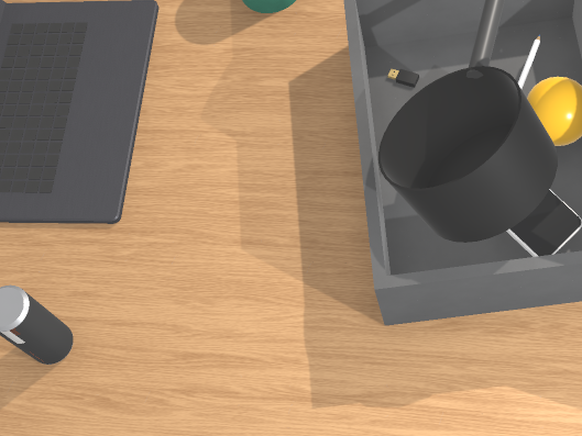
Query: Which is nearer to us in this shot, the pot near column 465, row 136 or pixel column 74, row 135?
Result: The pot near column 465, row 136.
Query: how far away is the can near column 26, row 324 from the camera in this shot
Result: 1.07 metres.
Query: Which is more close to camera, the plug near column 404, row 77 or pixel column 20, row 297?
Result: Pixel column 20, row 297.
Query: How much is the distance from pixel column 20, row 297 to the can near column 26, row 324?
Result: 0.03 metres.
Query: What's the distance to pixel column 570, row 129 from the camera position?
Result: 1.12 metres.
